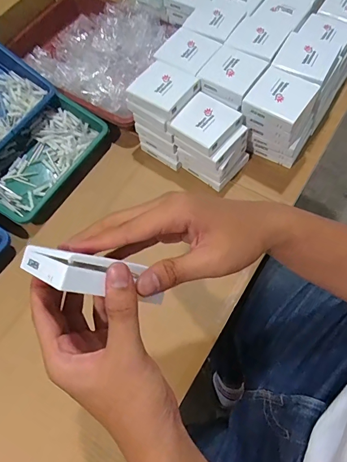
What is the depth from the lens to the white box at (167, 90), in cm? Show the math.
Opposite edges: (137, 77), (187, 102)
Real size across the line of sight ≈ 8.9 cm
Apparent size = √((187 − 137)² + (102 − 77)²) = 56 px
Focal length ≈ 350 px
Distance from the camera = focal length × real size / apparent size = 350 × 8.9 / 56 = 55.6 cm
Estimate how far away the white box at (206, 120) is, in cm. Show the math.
Opposite edges: (182, 108), (229, 137)
Real size across the line of sight ≈ 8.5 cm
Apparent size = √((229 − 182)² + (137 − 108)²) = 55 px
Distance from the camera = focal length × real size / apparent size = 350 × 8.5 / 55 = 54.1 cm
